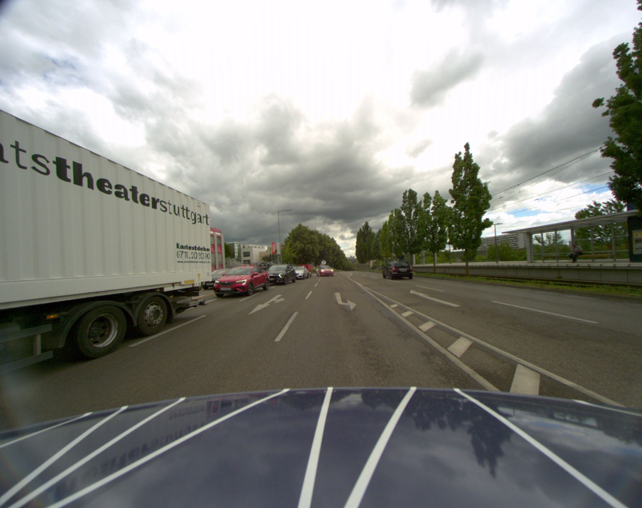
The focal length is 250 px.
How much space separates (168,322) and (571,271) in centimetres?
2199

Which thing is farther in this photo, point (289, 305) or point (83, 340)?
point (289, 305)

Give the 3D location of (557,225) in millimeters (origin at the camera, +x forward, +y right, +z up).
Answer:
(15978, 15976, 1918)

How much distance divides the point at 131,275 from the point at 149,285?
1.72ft

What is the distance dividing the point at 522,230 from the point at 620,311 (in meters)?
14.9

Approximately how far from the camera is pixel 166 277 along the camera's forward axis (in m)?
6.32

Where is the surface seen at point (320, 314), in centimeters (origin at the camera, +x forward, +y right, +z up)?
(812, 1, -201)

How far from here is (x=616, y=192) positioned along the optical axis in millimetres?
7531

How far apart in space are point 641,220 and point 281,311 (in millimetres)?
12228

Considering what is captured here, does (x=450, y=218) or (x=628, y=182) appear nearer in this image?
(x=628, y=182)

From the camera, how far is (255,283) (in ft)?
44.5

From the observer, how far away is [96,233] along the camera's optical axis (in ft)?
15.2

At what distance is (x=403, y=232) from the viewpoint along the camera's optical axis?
29.6 m

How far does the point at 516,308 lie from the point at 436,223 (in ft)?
51.2

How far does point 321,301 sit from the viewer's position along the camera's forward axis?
10.5 metres

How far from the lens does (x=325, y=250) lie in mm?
69649

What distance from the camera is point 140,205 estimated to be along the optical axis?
5.67m

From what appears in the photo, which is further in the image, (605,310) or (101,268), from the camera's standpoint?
(605,310)

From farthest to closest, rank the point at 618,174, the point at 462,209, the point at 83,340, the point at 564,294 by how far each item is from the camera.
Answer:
1. the point at 462,209
2. the point at 564,294
3. the point at 618,174
4. the point at 83,340

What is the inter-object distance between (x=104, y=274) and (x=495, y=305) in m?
10.8

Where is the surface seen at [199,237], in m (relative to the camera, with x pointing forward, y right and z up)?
(7.89, -3.77, 0.49)

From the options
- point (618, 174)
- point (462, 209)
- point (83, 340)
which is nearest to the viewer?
point (83, 340)

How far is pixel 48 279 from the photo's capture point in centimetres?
386
